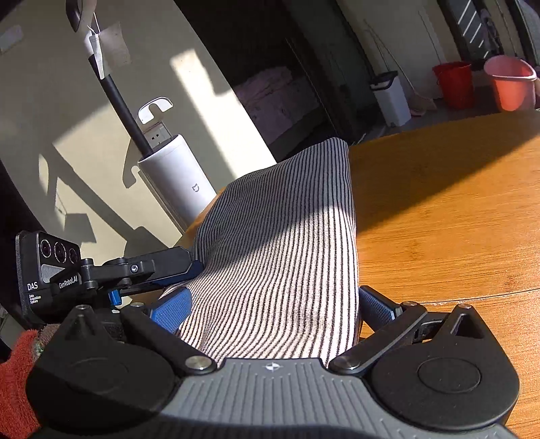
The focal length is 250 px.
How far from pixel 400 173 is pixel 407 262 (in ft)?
0.385

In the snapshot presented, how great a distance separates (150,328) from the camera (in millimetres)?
70

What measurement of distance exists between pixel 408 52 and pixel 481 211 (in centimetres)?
210.5

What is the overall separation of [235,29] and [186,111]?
124.8 centimetres

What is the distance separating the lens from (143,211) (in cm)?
62.0

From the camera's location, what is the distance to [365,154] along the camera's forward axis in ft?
0.977

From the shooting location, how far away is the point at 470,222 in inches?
5.44

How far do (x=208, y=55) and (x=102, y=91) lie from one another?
0.390 m

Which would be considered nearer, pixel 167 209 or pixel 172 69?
pixel 167 209

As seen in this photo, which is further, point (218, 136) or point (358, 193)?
point (218, 136)

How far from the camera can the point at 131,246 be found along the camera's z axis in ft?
1.969

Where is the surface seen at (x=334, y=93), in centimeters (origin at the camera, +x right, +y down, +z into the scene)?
(37.9, -84.8, 135.5)

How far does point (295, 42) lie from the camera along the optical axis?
120.3cm

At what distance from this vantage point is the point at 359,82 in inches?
69.30

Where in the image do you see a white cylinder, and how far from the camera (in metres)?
(176, 179), 0.435 metres

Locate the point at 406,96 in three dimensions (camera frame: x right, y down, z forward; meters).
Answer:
(1.048, -1.048, 1.565)

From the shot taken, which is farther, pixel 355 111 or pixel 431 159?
pixel 355 111

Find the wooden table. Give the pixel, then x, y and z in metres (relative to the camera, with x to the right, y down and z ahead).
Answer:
[456, 220], at (0.133, -0.008, 0.148)

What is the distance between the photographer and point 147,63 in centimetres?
56.7
